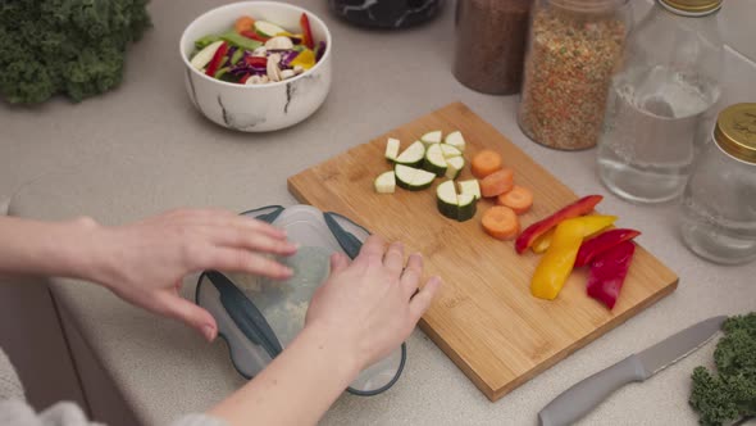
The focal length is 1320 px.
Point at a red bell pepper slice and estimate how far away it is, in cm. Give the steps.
Pixel: (555, 221)
Opposite edges: (515, 244), (600, 195)
Span in the image = √((600 - 515)² + (244 - 195)²) = 98 px
True span ≈ 8.8 cm
Distance = focal length · true span / span in the image = 1320 · 8.8 / 98 = 118.5 cm
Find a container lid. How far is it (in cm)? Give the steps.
Pixel: (288, 300)
Opposite edges: (255, 375), (306, 205)
Span in the image = √((306 - 255)² + (375 - 205)²) = 177 px
True span ≈ 14.7 cm
Distance = focal length · true span / span in the image = 1320 · 14.7 / 177 = 109.6 cm
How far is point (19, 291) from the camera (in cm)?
131.6
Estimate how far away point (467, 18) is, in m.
1.334
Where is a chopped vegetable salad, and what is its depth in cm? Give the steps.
Pixel: (258, 51)
Opposite edges: (190, 59), (324, 46)
Span in the image = √((324 - 190)² + (59 - 46)²) = 135 px
True span ≈ 13.5 cm
Distance = focal length · true span / span in the image = 1320 · 13.5 / 135 = 132.0 cm
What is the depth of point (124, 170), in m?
1.290
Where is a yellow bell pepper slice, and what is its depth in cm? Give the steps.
Pixel: (564, 254)
Opposite edges: (533, 295), (592, 216)
Span in the image = √((592 - 533)² + (295 - 216)²) = 99 px
True span ≈ 8.7 cm
Distance = focal length · true span / span in the image = 1320 · 8.7 / 99 = 116.0 cm
